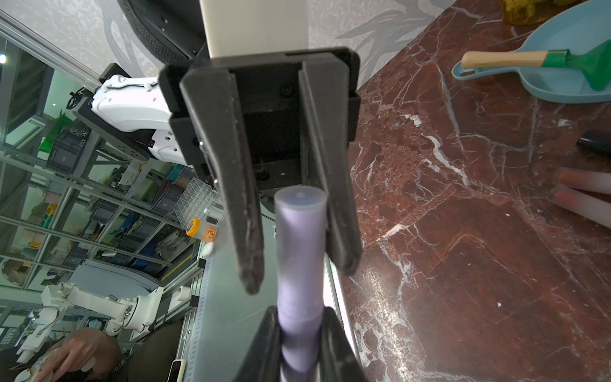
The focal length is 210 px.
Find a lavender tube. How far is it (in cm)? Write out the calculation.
Location: (308, 261)
Edge pixels: (277, 283), (323, 283)
Span in pixels = 323 - 277 = 46 px
True span ≈ 1.5 cm
Depth = focal length × true span / span in pixels = 210 × 1.5 / 46 = 6.8 cm
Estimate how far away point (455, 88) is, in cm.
37.9
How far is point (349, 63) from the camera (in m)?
0.113
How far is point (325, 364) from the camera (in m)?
0.070
